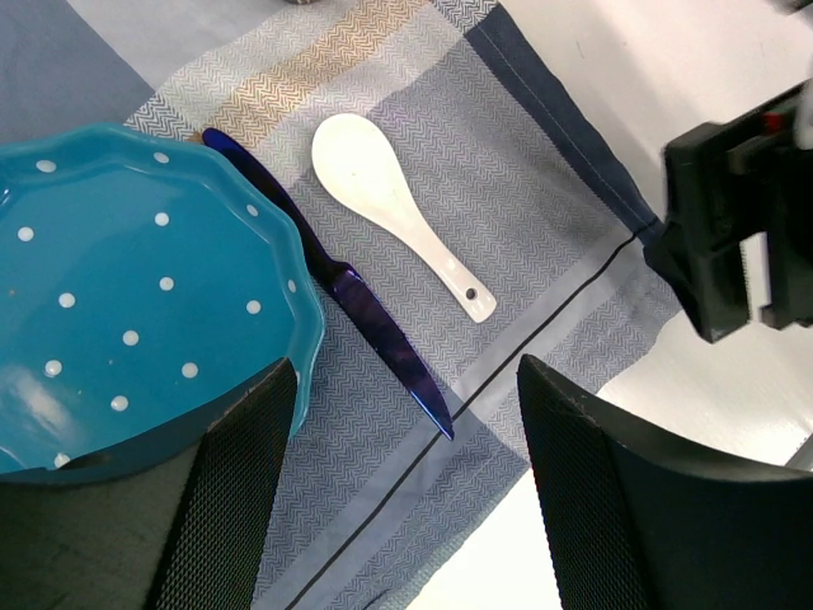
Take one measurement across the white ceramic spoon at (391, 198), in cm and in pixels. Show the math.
Real span ~ 13.0 cm
Edge pixels: (319, 126), (494, 301)
Span in the image = sqrt((494 - 319)**2 + (301 - 126)**2) = 247 px
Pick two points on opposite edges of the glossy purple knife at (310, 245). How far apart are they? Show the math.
Real span ~ 18.9 cm
Edge pixels: (214, 129), (448, 411)
Span in the image = sqrt((448 - 214)**2 + (411 - 129)**2) = 366 px
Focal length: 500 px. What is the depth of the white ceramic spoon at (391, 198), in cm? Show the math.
Depth = focal length * real span / span in the image = 500 * 13.0 / 247 = 26.3 cm
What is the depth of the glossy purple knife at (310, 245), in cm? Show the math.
Depth = focal length * real span / span in the image = 500 * 18.9 / 366 = 25.8 cm
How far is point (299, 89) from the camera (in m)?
0.259
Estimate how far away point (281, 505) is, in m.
0.253
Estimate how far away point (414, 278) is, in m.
0.266
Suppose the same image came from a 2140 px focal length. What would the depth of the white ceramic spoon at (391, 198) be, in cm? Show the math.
Depth = focal length * real span / span in the image = 2140 * 13.0 / 247 = 112.6 cm
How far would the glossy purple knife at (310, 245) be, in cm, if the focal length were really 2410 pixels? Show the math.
Depth = focal length * real span / span in the image = 2410 * 18.9 / 366 = 124.5 cm
